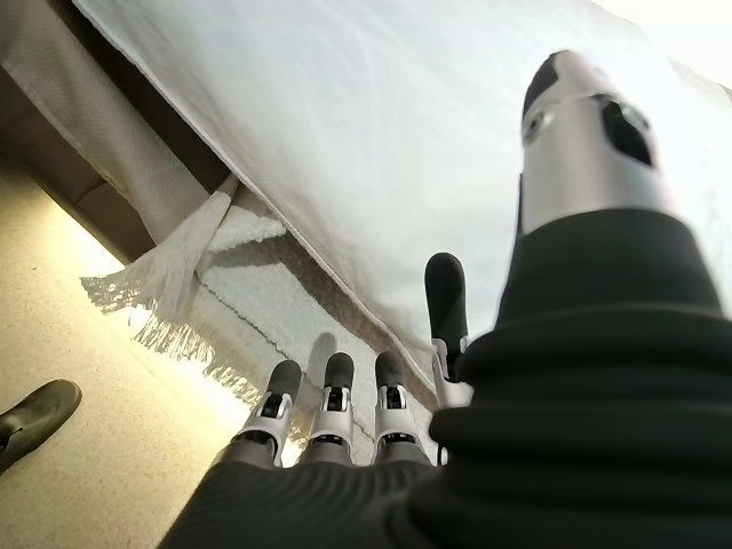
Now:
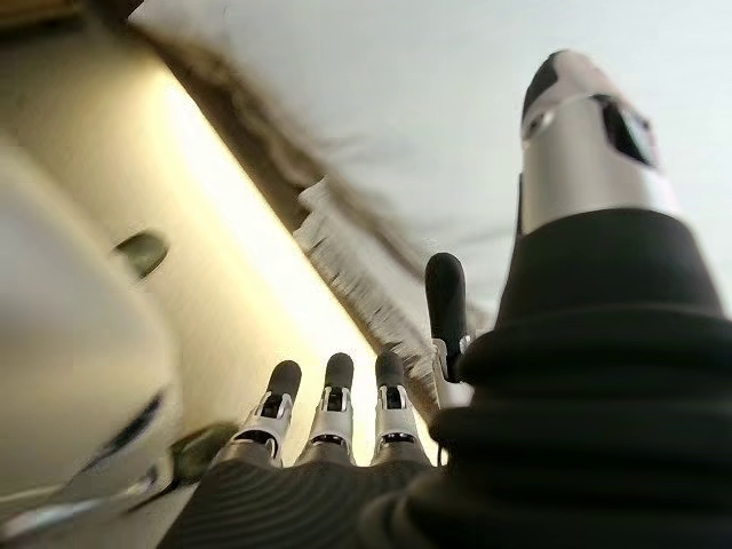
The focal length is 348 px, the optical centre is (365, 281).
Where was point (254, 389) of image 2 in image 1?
hidden
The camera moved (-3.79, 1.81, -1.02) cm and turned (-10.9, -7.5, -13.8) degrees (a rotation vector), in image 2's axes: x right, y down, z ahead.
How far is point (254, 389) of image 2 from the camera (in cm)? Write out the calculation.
Same point in image 1: hidden, so can't triangulate
Depth ≈ 54.1 cm
